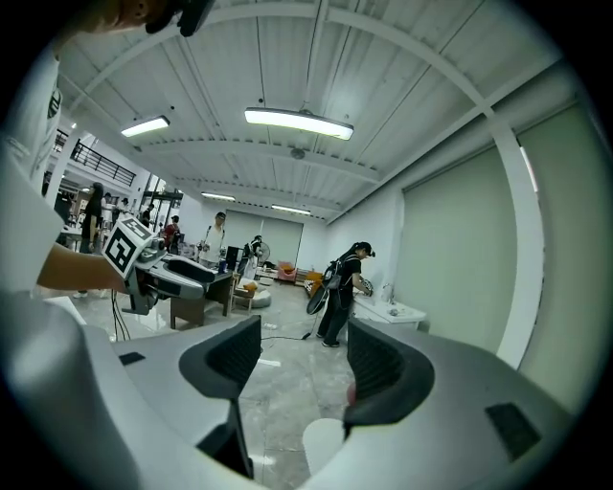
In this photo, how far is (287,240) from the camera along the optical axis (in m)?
4.899

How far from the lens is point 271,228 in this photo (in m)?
4.872

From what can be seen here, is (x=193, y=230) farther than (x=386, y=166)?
Yes

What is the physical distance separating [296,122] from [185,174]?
13.657 ft

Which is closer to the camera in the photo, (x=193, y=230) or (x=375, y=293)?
(x=375, y=293)

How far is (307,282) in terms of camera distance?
15.444ft

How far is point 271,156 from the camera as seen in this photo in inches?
83.30

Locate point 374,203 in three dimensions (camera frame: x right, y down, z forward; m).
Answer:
(1.424, -0.894, 2.735)

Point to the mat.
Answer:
(326,449)

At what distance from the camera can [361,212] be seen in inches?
127.65

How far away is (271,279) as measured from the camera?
5129mm

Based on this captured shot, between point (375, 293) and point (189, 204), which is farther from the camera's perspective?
point (189, 204)

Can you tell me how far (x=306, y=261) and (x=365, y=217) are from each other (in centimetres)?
257.6

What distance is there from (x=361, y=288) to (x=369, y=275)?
0.769 m

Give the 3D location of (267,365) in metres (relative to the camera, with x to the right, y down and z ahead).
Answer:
(-0.385, 1.239, 1.244)

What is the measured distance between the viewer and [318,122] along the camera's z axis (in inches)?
47.74

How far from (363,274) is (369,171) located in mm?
1878

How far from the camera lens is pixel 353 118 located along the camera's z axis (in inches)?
53.05
